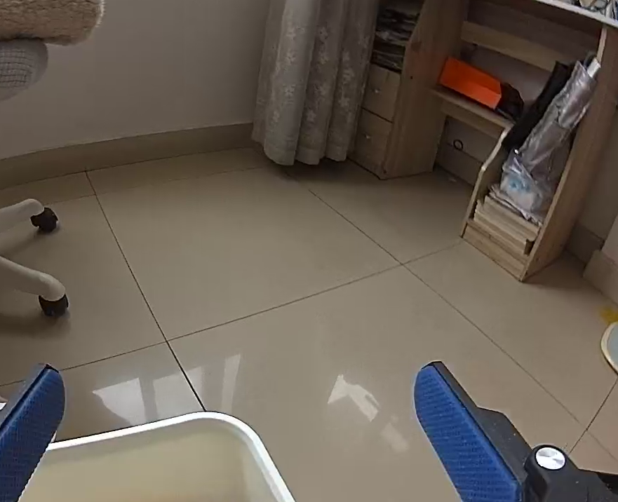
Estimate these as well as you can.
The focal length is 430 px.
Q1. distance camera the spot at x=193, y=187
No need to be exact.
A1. around 1.20 m

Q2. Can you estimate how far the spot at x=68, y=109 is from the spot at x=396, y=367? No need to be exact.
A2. around 1.12 m

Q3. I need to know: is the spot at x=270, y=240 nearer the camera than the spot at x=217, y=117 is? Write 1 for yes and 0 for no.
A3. 1

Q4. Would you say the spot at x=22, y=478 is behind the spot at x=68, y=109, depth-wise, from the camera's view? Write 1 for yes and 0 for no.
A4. 0

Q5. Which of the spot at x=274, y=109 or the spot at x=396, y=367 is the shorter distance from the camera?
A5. the spot at x=396, y=367

